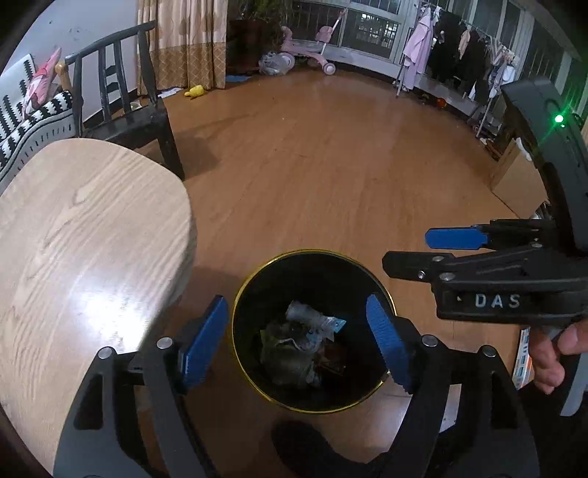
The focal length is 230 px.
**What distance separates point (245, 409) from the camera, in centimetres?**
38.4 cm

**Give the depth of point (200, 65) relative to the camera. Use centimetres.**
121.0 cm

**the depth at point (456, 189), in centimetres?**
93.5 cm

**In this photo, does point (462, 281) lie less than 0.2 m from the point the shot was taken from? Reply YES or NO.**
YES

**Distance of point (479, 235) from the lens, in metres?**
0.133 m

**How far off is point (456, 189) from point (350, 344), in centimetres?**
100.5 cm

